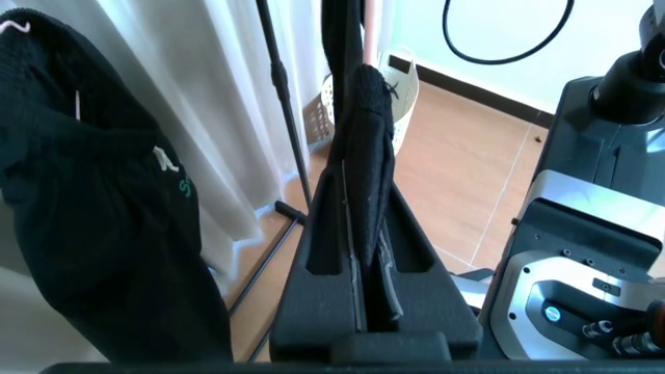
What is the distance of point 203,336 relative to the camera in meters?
0.520

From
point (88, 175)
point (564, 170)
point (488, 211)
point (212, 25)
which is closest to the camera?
point (88, 175)

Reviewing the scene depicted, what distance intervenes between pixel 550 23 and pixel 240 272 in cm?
149.8

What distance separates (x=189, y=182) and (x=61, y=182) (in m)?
0.422

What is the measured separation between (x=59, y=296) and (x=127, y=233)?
81mm

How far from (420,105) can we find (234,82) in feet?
3.607

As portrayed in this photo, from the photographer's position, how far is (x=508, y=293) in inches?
15.73

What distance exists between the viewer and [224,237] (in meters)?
1.253

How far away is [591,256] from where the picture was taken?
425 millimetres

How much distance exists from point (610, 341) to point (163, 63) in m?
0.788

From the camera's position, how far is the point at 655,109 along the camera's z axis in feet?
1.483

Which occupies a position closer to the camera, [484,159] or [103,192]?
[103,192]

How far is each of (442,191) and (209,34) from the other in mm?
1101

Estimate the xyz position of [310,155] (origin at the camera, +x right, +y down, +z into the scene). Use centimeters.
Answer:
(-8.8, -14.4, 154.2)

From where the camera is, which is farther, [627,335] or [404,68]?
[404,68]

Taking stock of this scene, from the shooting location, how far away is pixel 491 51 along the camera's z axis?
1448mm

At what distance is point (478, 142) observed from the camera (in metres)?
1.565

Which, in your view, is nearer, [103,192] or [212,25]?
[103,192]

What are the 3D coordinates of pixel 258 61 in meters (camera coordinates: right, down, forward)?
(-0.187, -0.328, 0.887)

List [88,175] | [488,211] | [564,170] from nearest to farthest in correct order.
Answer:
[88,175] < [564,170] < [488,211]

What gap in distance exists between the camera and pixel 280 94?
0.707 meters

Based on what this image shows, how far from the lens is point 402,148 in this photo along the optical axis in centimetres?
157.4

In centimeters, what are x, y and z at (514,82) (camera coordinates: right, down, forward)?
(82.7, -46.6, 150.2)
